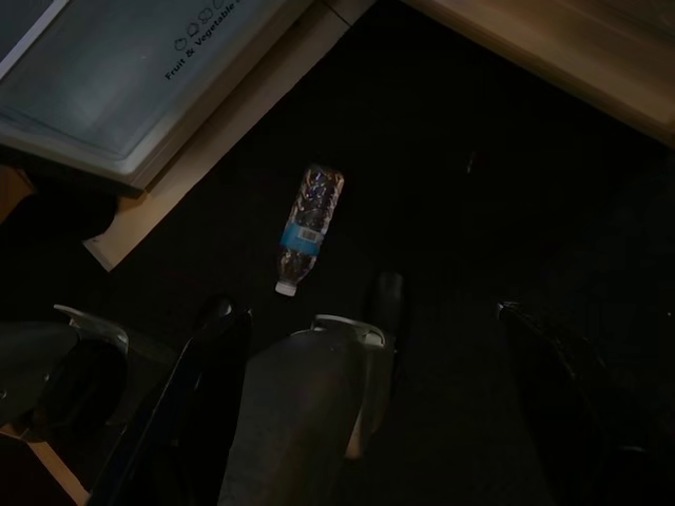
> Which sits in front relative to the camera, the point at column 501, row 28 or the dark mat at column 476, row 210?
Options: the point at column 501, row 28 | the dark mat at column 476, row 210
the point at column 501, row 28
> Which lies at the greater depth: the point at column 148, row 248 or the point at column 12, row 55?
Options: the point at column 148, row 248 | the point at column 12, row 55
the point at column 148, row 248
> depth from camera for the point at column 615, row 75
Options: 0.506 m | 2.522 m | 1.477 m | 0.865 m
0.506 m
> The point at column 295, row 82 and the point at column 520, row 59: which is further from the camera?
Options: the point at column 520, row 59 | the point at column 295, row 82
the point at column 295, row 82
